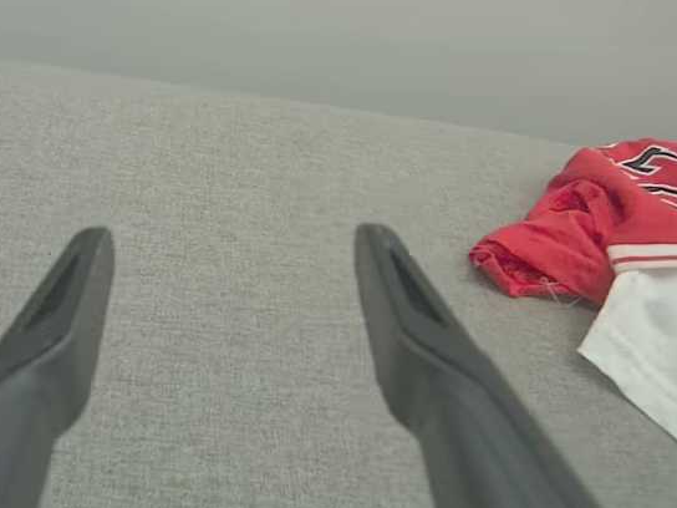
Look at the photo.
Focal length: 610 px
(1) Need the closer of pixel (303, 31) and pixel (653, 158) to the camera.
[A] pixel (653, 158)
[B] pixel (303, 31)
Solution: A
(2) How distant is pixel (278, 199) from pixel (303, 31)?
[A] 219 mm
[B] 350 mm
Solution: B
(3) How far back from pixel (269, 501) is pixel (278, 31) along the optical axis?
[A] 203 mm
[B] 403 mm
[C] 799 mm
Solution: B
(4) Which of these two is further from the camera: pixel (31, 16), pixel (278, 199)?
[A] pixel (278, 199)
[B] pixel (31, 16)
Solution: B
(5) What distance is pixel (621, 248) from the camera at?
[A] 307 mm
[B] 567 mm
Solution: A
